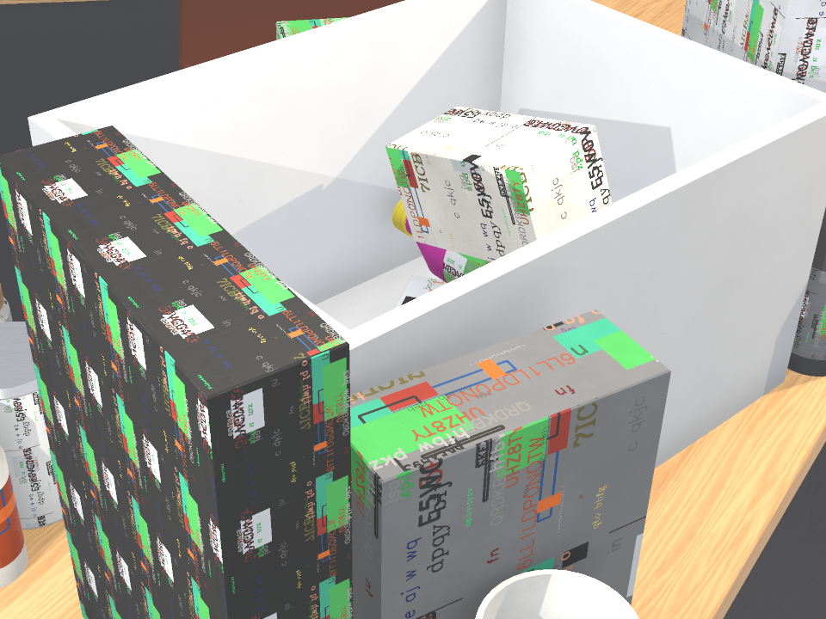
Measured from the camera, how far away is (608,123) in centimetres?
93.3

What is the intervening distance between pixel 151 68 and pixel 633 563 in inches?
111.06

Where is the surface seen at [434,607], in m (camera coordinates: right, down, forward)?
(0.010, 0.139, 0.590)

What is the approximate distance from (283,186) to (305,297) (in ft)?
0.34

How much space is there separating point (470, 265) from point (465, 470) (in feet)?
1.19

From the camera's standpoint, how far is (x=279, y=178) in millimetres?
891

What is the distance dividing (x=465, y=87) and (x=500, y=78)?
0.04 metres

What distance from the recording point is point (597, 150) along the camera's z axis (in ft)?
2.65

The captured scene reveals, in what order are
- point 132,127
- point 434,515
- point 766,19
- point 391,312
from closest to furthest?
point 434,515 → point 391,312 → point 132,127 → point 766,19

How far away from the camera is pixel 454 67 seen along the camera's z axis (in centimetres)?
96.0

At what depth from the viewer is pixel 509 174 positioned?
2.554 feet

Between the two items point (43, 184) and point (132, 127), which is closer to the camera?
point (43, 184)

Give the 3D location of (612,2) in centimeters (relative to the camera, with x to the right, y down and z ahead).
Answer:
(23.6, -36.5, 150.4)

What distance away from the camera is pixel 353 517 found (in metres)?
0.57

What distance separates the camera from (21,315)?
236.1cm

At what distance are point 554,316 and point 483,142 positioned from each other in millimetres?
196

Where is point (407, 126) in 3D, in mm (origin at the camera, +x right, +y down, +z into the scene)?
(-4, -138, 955)

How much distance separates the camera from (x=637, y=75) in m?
0.89

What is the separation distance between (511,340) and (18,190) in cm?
23.5

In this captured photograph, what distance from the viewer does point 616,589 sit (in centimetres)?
66.6

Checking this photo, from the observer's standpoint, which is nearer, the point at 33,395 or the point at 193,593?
the point at 193,593

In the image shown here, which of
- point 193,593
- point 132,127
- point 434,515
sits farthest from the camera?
point 132,127

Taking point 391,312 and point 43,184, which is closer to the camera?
point 43,184
